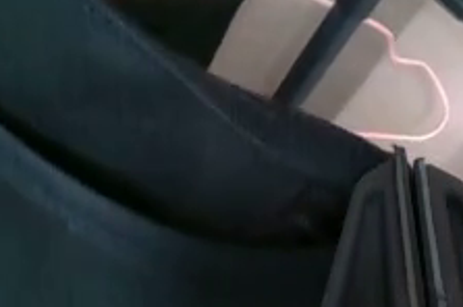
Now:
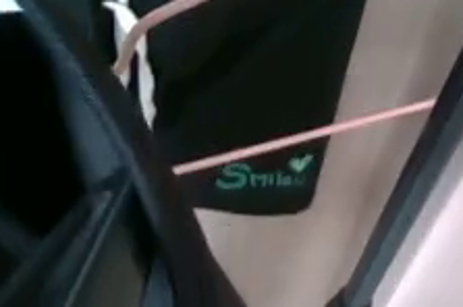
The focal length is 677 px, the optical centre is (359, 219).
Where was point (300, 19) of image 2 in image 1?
[170, 35]
